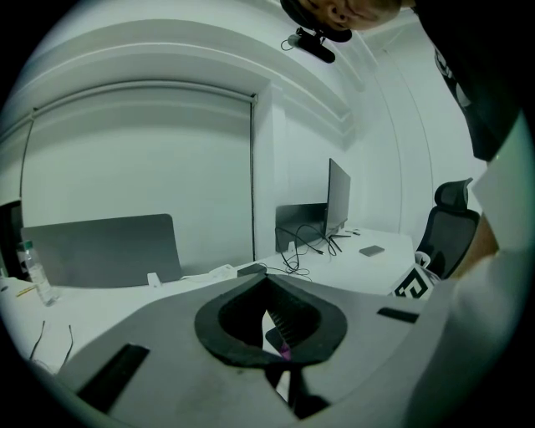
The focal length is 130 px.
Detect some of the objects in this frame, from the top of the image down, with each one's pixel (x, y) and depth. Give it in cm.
- black computer monitor: [337, 211], 65.7 cm
- gray desk divider: [290, 217], 64.1 cm
- gray smartphone: [371, 251], 57.7 cm

